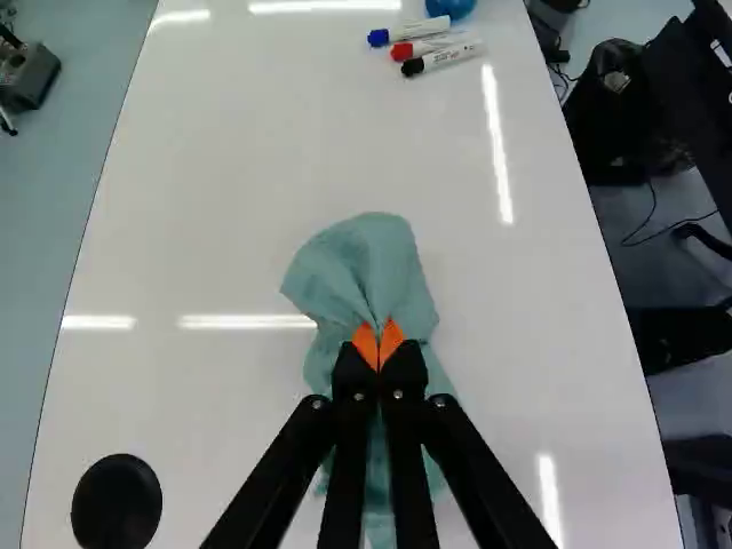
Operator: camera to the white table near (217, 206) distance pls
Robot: Roughly 32 centimetres.
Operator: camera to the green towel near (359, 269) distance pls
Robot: Roughly 20 centimetres.
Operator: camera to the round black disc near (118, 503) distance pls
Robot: Roughly 23 centimetres.
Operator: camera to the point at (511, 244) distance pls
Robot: Roughly 30 centimetres.
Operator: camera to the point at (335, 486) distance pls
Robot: Roughly 9 centimetres.
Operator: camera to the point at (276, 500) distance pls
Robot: Roughly 9 centimetres.
